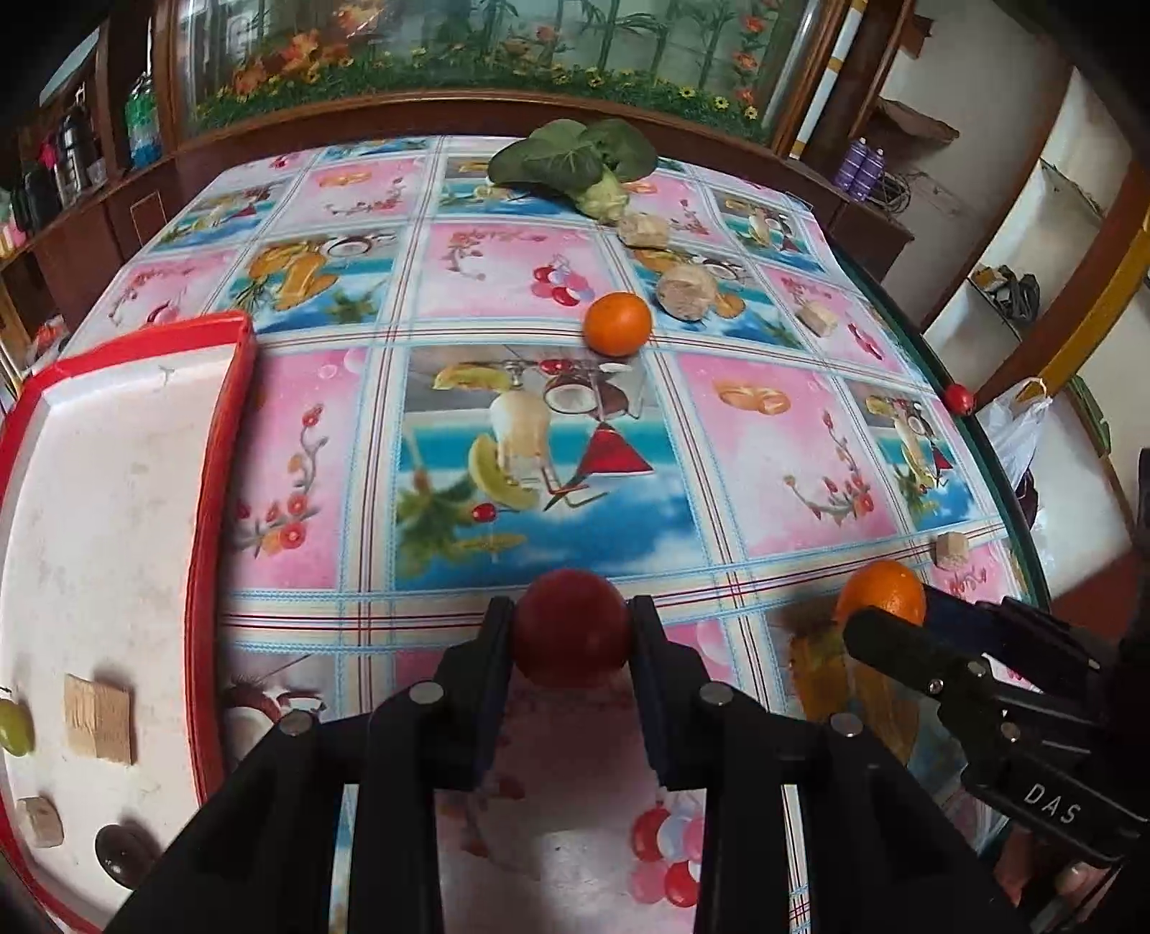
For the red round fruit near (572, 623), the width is 28 mm.
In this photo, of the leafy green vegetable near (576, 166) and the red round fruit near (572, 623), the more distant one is the leafy green vegetable.
